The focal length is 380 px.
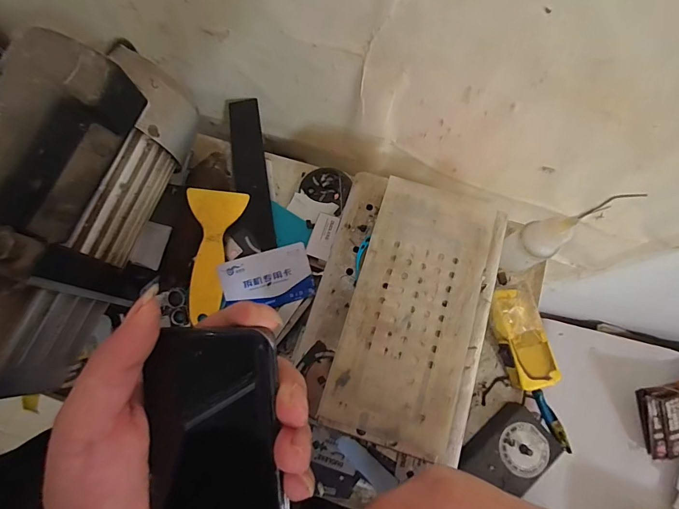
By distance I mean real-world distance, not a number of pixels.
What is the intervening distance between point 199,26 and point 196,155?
0.13 m

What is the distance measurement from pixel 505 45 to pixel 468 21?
3.5 cm

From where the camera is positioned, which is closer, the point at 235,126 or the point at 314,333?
the point at 314,333

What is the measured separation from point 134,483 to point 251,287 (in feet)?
0.69

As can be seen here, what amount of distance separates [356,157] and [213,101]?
0.19 metres

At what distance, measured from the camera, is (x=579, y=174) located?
0.39 metres

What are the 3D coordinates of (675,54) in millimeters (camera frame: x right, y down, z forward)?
(224, -134, 253)

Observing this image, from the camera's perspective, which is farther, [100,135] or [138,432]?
[100,135]

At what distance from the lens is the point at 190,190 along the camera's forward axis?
371 mm

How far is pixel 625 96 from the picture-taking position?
29.4 cm

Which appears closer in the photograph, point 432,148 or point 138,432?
point 138,432

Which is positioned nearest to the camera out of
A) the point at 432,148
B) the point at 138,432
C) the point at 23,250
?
the point at 138,432

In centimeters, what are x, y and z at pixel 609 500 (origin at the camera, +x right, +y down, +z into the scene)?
(51.7, 47.0, 72.6)

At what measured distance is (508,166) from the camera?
0.42 metres

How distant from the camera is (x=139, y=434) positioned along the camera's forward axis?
171mm

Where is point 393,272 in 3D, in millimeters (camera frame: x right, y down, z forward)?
(36, 12, 256)

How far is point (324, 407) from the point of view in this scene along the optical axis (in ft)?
0.77

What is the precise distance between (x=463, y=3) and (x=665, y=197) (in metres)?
0.29

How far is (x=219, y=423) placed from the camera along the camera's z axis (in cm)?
22.0

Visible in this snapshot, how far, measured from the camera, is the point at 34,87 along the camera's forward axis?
0.24 m

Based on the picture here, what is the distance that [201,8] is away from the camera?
1.142ft

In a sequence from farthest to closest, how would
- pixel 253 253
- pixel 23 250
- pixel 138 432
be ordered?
pixel 253 253 > pixel 23 250 > pixel 138 432

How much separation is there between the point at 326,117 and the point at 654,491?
868mm
